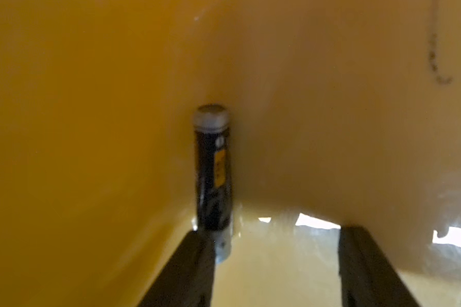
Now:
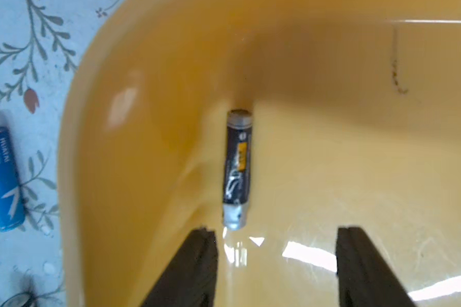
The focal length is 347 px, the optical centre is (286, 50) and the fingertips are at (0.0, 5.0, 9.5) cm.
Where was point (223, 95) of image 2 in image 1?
[187, 87]
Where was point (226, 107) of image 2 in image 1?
[192, 103]
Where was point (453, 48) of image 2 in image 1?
out of view
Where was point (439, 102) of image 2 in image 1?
out of view
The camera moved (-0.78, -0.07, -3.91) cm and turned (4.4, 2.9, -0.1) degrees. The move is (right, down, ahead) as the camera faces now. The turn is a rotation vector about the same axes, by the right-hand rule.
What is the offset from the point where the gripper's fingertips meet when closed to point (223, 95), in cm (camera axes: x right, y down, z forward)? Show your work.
Match in image 1: (187, 87)
Lens distortion: small
Without the rotation = (187, 87) rotated by (-4.4, -2.9, 0.1) degrees = (166, 115)
Parallax in x = 166 - 223 = -57 px
Pixels from centre = 166 - 286 = -120 px
Depth = (focal length * move right - pixels from centre * move ahead) / parallax = (347 * (-0.78) - (-120) * (-3.91)) / (-57) = (-270.66 - 469.2) / (-57) = -739.86 / (-57) = 13.0 cm
Right of the camera = (x - centre x) * depth / focal length = (223 - 286) * 13.0 / 347 = -2.4 cm
Down from the camera = (y - centre y) * depth / focal length = (95 - 50) * 13.0 / 347 = 1.7 cm
From the fingertips = (right, down, depth) - fingertips = (-2.4, 1.7, 13.0) - (0.0, 5.0, 9.5) = (-2.4, -3.3, 3.5) cm
Is that point where the fingertips would close? no
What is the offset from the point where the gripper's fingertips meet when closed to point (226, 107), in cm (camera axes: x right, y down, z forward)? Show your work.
Match in image 1: (192, 103)
Lens distortion: small
Without the rotation = (192, 103) rotated by (-4.4, -2.9, 0.1) degrees = (171, 132)
Parallax in x = 171 - 226 = -55 px
Pixels from centre = 171 - 286 = -115 px
Depth = (focal length * move right - pixels from centre * move ahead) / parallax = (347 * (-0.78) - (-115) * (-3.91)) / (-55) = (-270.66 - 449.65) / (-55) = -720.31 / (-55) = 13.1 cm
Right of the camera ≈ -2.3 cm
Down from the camera ≈ 2.0 cm
From the fingertips = (right, down, depth) - fingertips = (-2.3, 2.0, 13.1) - (0.0, 5.0, 9.5) = (-2.3, -3.0, 3.6) cm
Is that point where the fingertips would close? no
